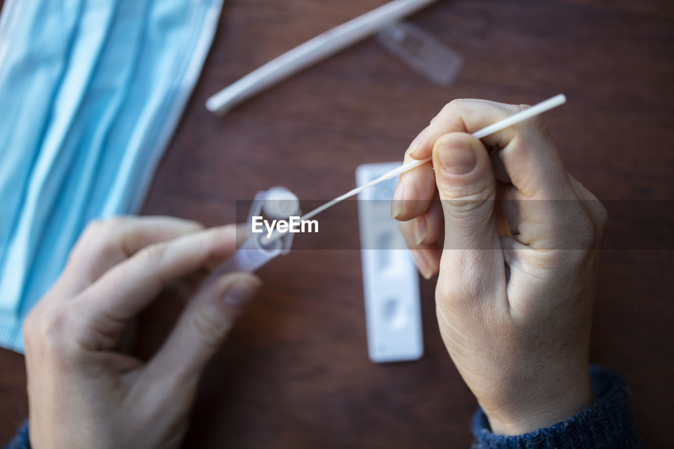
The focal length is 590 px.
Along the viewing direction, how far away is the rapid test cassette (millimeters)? About 211 millimetres
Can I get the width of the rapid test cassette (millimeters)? About 19 millimetres
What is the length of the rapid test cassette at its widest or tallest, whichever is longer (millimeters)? About 70 millimetres
